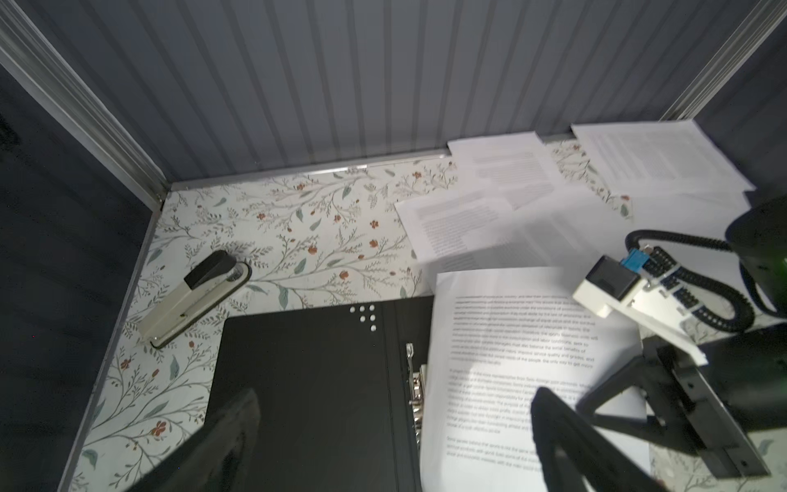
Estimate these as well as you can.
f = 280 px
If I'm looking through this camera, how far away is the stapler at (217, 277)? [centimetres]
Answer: 40.9 cm, roughly.
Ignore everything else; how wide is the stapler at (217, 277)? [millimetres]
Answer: Just about 55 mm.
